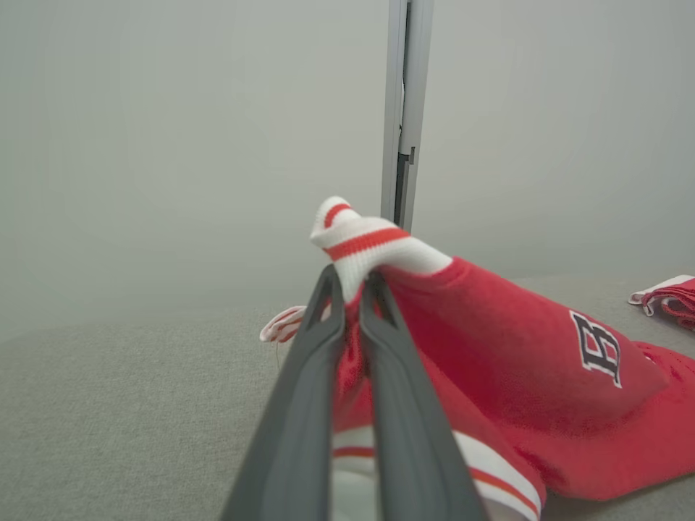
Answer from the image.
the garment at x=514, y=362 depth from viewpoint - 132 mm
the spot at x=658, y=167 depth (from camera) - 781 mm
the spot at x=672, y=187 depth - 816 mm
